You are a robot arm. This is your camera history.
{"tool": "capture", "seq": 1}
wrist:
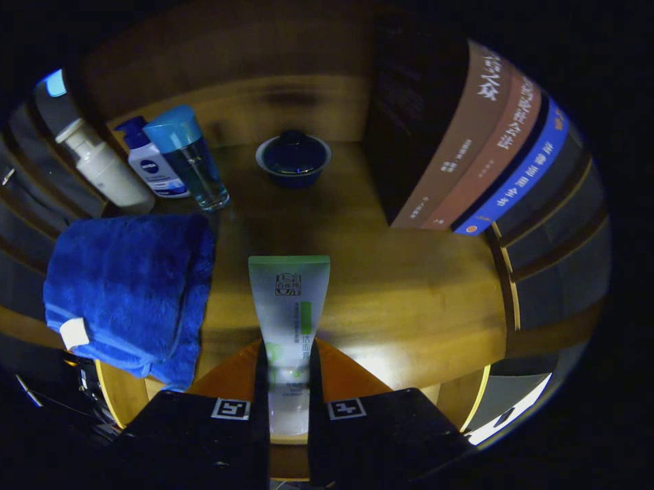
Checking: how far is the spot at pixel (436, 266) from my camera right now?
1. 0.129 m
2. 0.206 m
2.

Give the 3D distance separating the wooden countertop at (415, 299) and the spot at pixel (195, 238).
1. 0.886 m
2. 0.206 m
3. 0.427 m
2.

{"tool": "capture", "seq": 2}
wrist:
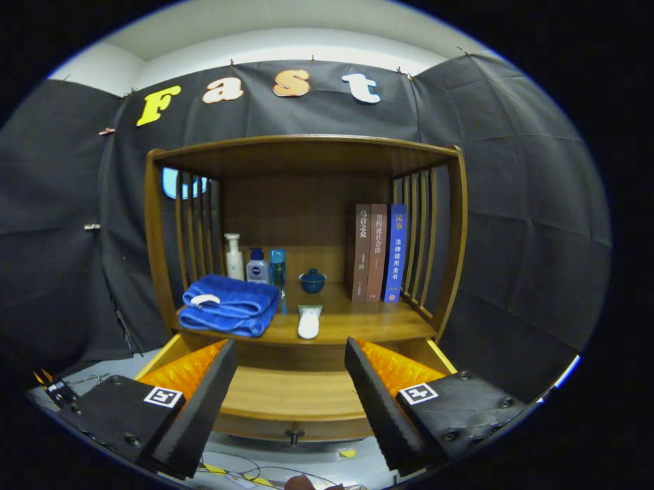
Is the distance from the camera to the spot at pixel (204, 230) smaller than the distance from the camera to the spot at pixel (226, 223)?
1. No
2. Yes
2.

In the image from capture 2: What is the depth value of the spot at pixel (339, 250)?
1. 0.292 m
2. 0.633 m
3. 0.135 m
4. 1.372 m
2.

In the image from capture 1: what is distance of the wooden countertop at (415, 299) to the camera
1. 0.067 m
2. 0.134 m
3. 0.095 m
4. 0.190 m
4.

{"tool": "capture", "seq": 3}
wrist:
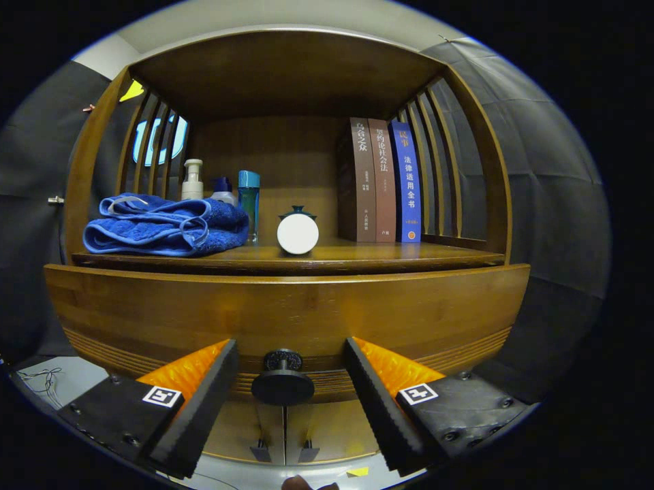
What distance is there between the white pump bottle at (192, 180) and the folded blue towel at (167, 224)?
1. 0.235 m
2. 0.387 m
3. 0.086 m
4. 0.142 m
1.

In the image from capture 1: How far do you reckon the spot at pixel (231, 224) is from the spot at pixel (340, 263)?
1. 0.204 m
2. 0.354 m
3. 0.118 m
3.

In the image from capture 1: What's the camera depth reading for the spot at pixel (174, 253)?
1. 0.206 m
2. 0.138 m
2.

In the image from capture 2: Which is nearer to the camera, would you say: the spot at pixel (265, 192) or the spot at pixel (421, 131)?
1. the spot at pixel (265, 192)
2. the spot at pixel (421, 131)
1.

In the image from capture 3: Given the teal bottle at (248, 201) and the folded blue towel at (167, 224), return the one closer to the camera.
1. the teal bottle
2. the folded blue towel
2.

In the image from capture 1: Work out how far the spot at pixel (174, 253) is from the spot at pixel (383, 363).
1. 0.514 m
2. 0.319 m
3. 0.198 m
3.

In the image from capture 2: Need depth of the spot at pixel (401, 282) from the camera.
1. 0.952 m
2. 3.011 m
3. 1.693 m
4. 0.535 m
4.

